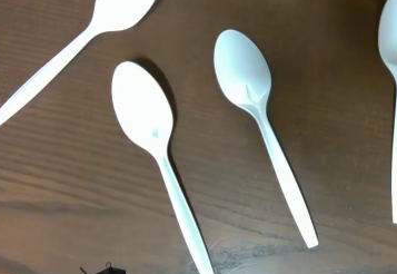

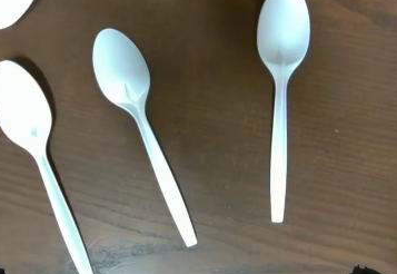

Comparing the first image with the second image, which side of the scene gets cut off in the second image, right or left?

left

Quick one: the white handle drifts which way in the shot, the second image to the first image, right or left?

right

